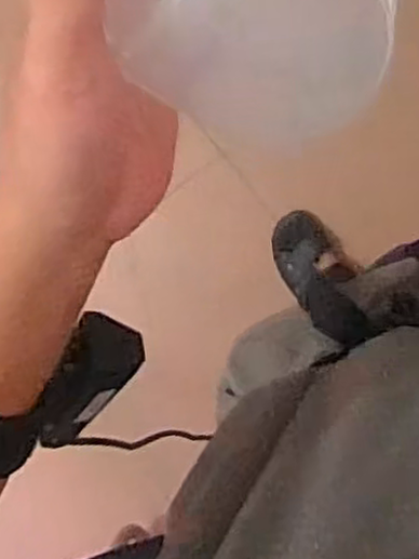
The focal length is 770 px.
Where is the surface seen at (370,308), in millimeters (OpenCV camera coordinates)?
(116, 19, 554)

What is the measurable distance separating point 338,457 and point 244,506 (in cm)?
5.4

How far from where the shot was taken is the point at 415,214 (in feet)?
5.44

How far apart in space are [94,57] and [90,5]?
0.02 meters

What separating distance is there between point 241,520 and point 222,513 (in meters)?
0.02

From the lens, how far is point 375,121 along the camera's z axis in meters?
1.63

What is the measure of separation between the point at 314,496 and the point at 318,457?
0.110ft

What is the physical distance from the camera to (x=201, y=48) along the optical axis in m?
0.26

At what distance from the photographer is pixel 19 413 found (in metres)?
0.33

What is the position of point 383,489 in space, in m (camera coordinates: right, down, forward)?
(0.082, 0.096, 0.372)

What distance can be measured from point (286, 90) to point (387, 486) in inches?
7.96

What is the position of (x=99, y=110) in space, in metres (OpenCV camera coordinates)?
(-0.036, -0.056, 0.252)

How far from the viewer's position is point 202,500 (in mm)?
422

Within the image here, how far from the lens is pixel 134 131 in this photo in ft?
0.92

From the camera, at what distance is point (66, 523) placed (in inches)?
63.53

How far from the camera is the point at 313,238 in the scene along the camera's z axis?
1.39 m

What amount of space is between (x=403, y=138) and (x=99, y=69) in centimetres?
144.5

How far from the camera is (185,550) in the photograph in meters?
0.39
